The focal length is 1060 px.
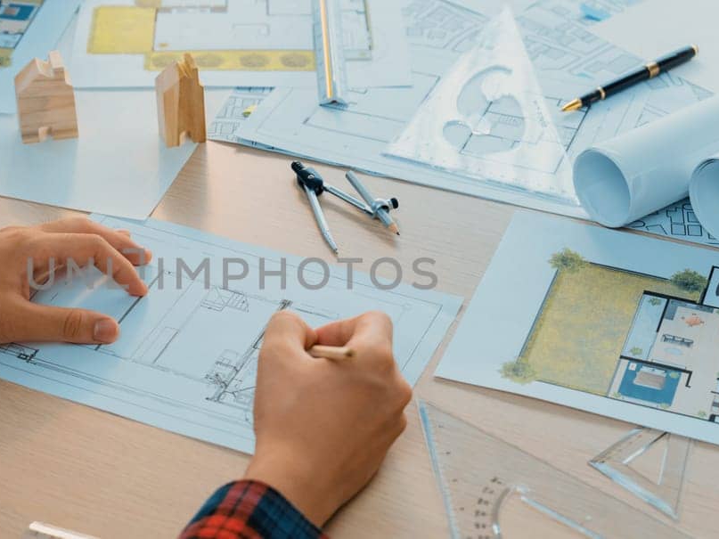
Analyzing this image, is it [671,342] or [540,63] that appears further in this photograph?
[540,63]

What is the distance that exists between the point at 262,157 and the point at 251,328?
0.26 meters

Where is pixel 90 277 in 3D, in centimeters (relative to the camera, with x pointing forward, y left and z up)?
(92, 24, -1)

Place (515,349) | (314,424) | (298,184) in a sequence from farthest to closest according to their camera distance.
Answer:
(298,184) > (515,349) > (314,424)

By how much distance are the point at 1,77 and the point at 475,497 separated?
76cm

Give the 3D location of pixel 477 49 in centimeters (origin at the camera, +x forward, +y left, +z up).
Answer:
(125, -13, 25)

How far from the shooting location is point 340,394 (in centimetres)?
75

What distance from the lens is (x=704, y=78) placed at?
3.96 feet

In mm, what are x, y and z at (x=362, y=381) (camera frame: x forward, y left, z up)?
(760, -1, -80)

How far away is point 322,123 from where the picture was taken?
3.71 feet

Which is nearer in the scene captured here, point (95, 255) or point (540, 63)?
point (95, 255)

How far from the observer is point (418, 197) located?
1039mm

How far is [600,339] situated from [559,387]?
0.07 m

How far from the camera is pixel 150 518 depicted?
0.71 meters

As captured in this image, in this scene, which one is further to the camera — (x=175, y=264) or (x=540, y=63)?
(x=540, y=63)

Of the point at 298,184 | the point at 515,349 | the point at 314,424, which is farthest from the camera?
the point at 298,184

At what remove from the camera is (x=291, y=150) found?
1087 mm

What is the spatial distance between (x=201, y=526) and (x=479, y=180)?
1.73 ft

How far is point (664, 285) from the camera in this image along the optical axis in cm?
95

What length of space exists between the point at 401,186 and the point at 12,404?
44cm

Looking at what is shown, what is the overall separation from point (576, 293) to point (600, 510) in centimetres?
24

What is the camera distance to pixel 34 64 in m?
1.06

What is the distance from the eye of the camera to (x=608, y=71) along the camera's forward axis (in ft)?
4.00
